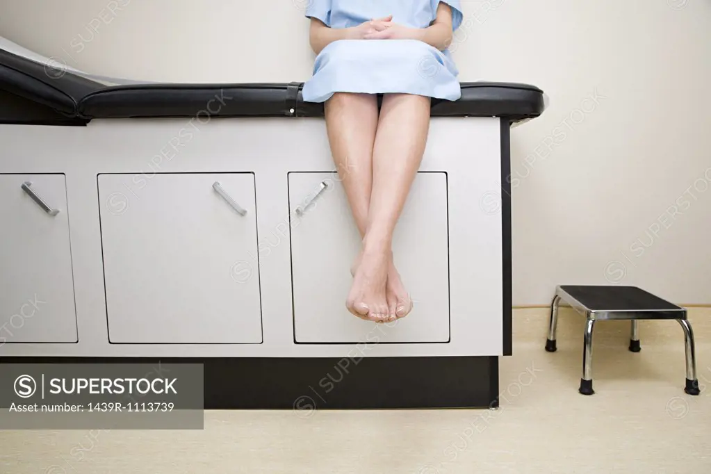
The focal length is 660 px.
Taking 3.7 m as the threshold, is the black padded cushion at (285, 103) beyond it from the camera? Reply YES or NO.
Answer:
NO
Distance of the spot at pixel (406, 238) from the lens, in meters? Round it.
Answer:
1.55 m
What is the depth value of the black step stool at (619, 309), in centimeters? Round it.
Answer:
169 cm
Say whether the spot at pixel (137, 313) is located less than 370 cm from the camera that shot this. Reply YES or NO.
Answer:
YES
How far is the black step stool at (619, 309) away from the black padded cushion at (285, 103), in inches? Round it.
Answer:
39 in
